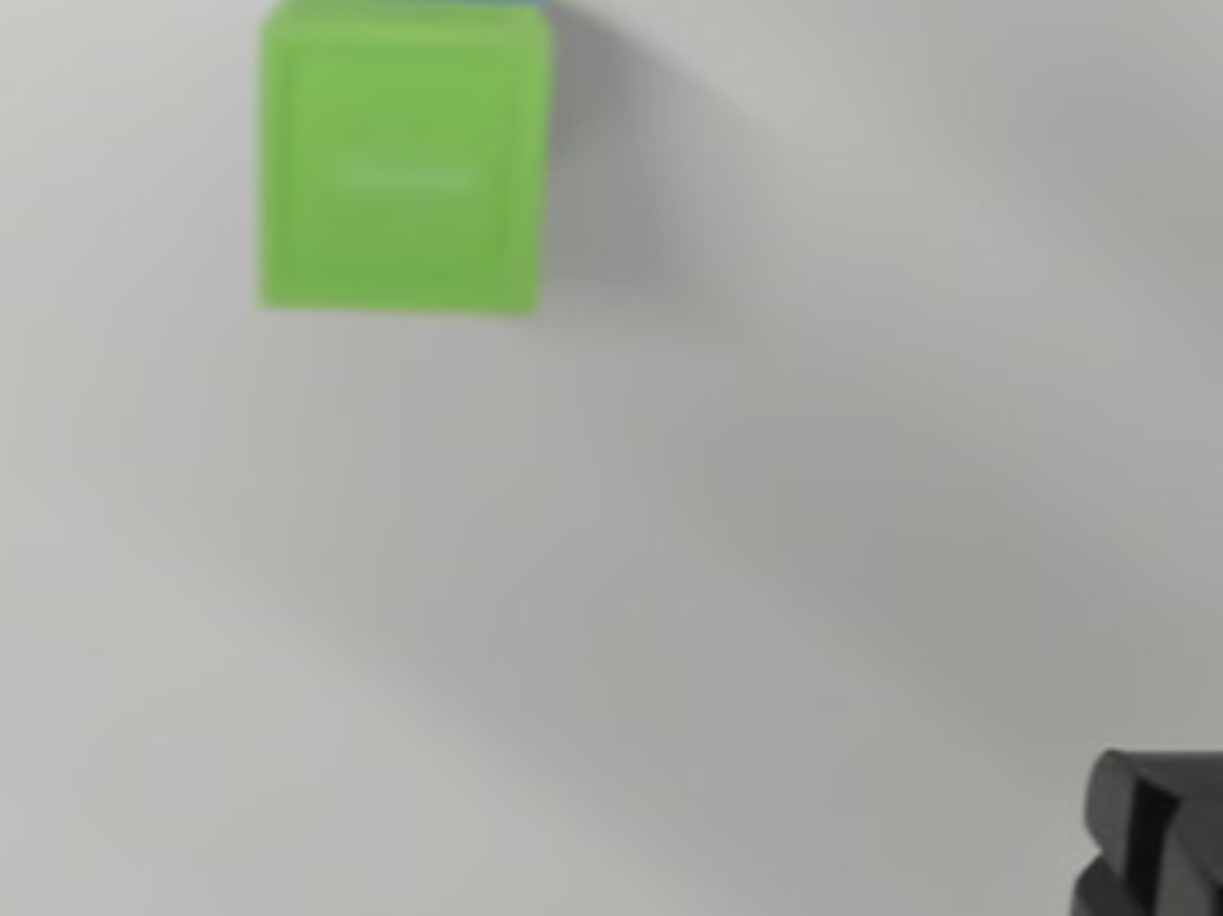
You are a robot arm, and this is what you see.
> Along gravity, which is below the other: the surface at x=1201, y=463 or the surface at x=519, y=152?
the surface at x=1201, y=463
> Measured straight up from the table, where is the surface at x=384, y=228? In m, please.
about 0.109 m
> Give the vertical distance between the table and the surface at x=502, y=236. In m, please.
about 0.108 m
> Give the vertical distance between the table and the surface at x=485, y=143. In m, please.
about 0.108 m
